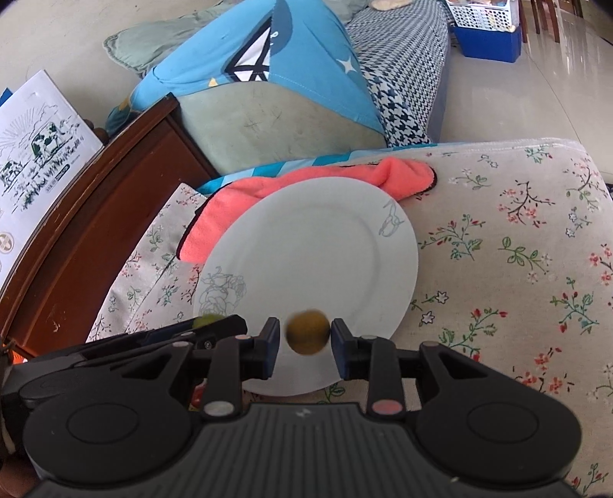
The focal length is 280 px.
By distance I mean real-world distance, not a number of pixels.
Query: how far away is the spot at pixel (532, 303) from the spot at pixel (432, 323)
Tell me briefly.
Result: I'd say 7.4 centimeters.
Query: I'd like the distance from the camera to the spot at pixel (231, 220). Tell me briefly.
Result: Roughly 31.5 centimeters.
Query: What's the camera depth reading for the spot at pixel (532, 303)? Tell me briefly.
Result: Close to 14.2 centimeters.
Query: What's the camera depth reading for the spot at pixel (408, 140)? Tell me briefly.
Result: It's roughly 43.3 centimeters from the lens.
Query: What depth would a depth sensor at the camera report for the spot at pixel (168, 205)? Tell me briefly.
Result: About 41.3 centimeters.
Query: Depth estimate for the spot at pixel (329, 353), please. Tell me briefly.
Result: It's 18.1 centimeters away.
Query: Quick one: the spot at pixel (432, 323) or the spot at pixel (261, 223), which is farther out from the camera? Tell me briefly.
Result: The spot at pixel (261, 223), it's more distant.
